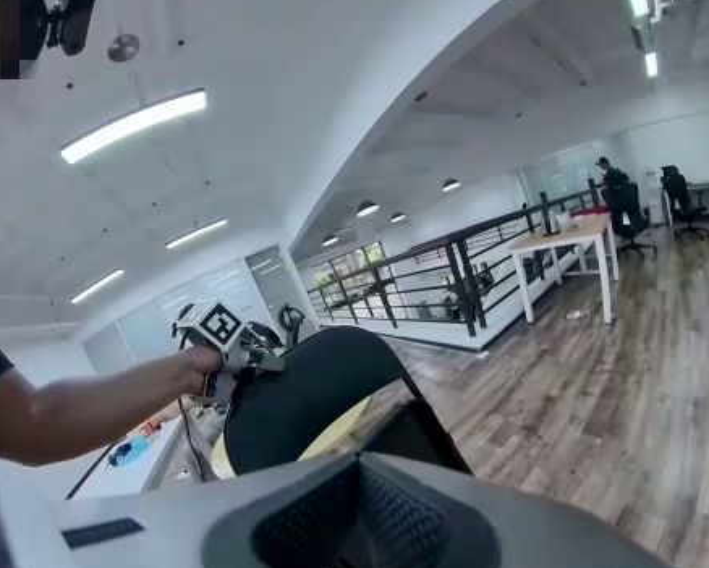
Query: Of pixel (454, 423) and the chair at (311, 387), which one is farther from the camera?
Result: Pixel (454, 423)
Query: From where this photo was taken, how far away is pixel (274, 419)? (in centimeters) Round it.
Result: About 40 centimeters
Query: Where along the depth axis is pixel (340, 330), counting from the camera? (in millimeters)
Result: About 556 millimeters
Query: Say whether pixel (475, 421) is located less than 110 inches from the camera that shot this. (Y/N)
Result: Y
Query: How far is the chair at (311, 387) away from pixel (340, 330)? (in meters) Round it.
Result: About 0.15 meters
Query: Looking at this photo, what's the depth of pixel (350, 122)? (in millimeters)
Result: About 2282 millimeters
